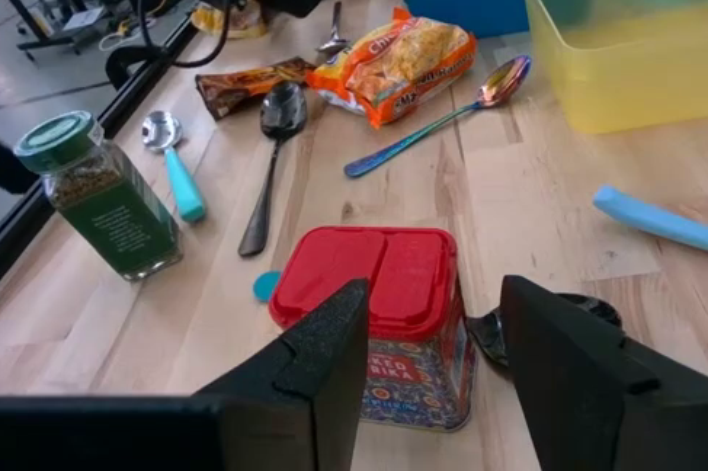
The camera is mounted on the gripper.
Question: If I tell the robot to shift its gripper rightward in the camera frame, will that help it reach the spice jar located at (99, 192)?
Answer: no

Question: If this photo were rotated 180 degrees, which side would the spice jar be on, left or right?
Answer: right

